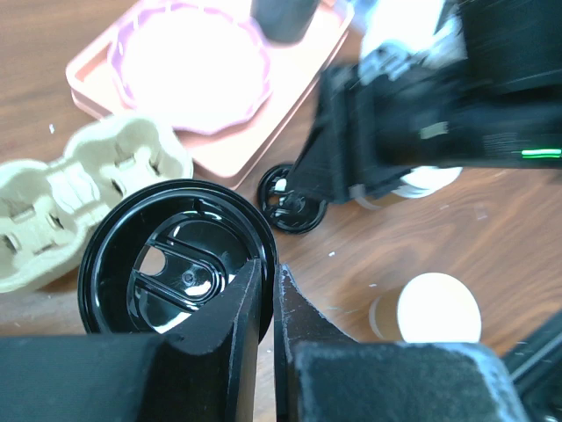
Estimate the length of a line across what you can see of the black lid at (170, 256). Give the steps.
Physical size: about 8.5 cm
Edges: (85, 253), (277, 260)
Size in pixels = sqrt((277 - 85)^2 + (260 - 253)^2) = 192 px
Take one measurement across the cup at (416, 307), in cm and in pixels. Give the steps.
Physical size: about 11.9 cm
Edges: (370, 307), (478, 307)
Size in pixels = 478 - 370 = 108 px
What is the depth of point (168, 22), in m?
0.437
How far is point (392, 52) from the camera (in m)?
0.235
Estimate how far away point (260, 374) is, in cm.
37.2
